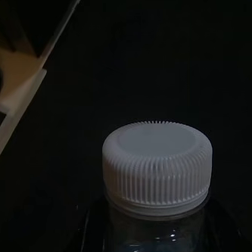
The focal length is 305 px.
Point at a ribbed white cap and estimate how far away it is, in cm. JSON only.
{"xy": [157, 166], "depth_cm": 6.7}
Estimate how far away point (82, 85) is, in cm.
57.5
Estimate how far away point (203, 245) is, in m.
0.079
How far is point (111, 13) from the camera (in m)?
0.599
